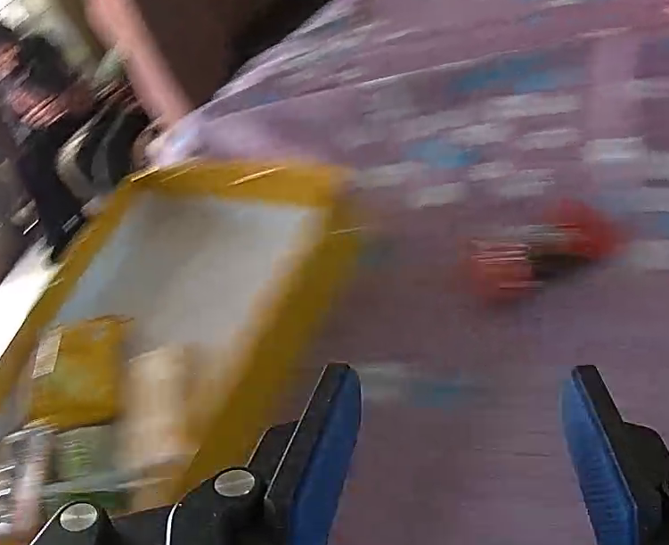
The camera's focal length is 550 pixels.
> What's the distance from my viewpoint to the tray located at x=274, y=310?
24.7 cm
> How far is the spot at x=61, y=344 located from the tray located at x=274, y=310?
17.1 cm
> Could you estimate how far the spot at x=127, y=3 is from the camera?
118.9 cm
